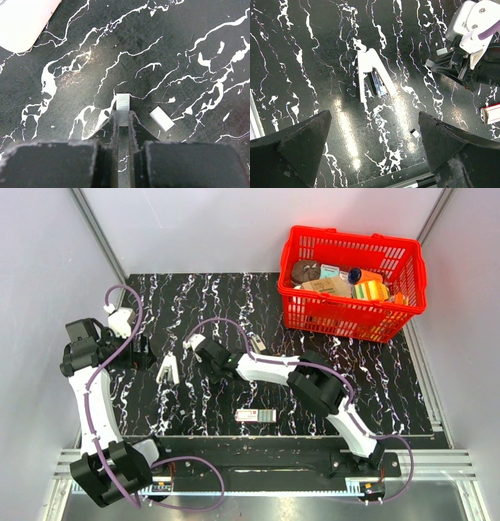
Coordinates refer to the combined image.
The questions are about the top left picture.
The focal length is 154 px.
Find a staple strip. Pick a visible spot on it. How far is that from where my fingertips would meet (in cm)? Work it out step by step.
Where the fingertips would meet: pixel (124, 115), depth ≈ 14.9 cm
Staple strip: pixel (123, 102), depth ≈ 15.1 cm
Forward = object depth - fingertip depth = 15.1 - 14.9 = 0.2 cm
Right of the fingertips ≈ -0.1 cm
Down from the fingertips ≈ -1.2 cm
Distance = √(forward² + right² + down²) = √(0.2² + (-0.1)² + (-1.2)²) = 1.2 cm
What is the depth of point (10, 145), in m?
0.157
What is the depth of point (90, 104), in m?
0.152
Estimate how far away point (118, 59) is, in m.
0.146
